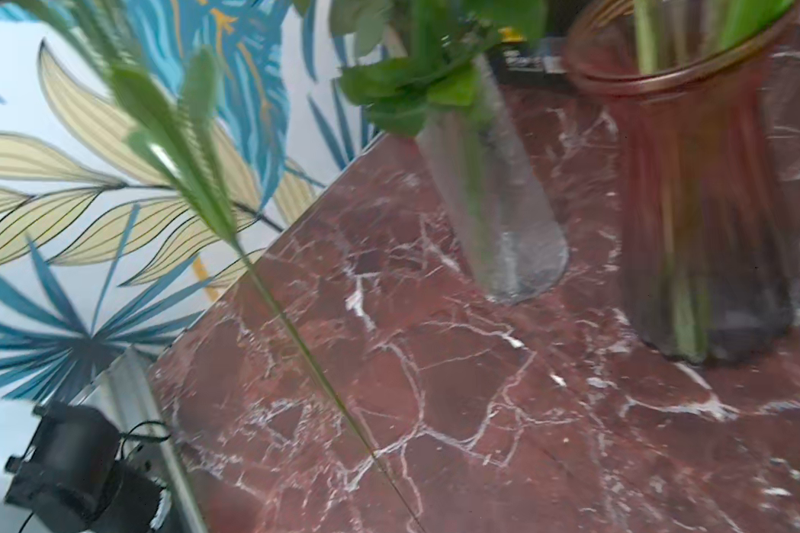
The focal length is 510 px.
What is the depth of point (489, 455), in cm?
39.0
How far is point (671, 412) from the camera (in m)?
0.344
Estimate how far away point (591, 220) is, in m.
0.475
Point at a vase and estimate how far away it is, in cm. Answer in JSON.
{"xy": [508, 231], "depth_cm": 41.8}
